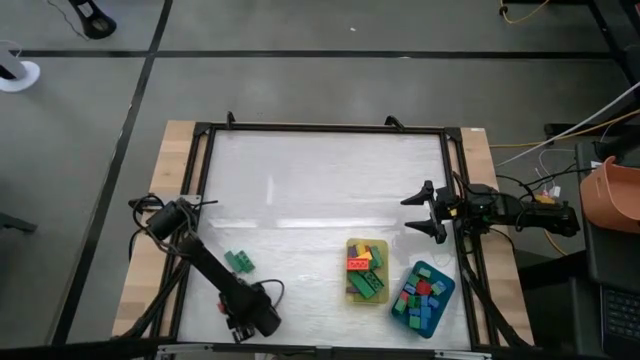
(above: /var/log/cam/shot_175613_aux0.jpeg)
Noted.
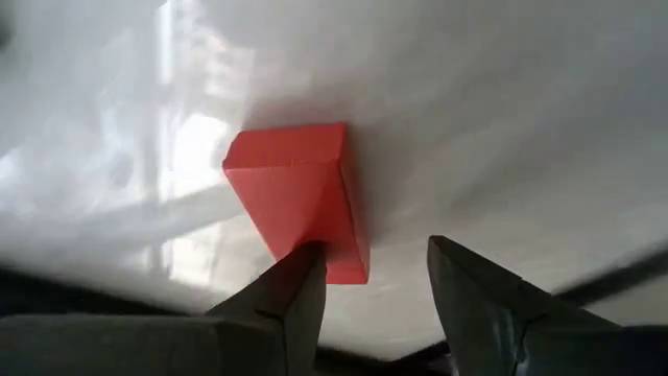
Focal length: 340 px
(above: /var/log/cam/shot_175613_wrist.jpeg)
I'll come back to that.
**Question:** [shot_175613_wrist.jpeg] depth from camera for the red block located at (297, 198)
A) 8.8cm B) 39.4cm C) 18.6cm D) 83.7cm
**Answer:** A

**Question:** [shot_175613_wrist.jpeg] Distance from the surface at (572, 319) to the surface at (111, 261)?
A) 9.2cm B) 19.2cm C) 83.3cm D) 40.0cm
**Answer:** B

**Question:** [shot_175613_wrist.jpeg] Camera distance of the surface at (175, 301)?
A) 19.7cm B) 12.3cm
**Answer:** A

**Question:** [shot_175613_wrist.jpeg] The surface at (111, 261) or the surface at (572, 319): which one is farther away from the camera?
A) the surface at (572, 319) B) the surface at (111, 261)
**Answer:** B

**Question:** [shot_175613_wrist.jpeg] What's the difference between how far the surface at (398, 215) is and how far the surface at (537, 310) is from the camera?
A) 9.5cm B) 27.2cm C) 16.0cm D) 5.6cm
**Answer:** D

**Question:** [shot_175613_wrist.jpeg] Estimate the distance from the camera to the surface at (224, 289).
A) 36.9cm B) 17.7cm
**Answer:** B

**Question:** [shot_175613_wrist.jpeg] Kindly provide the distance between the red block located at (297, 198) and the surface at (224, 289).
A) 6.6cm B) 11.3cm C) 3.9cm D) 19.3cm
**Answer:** B

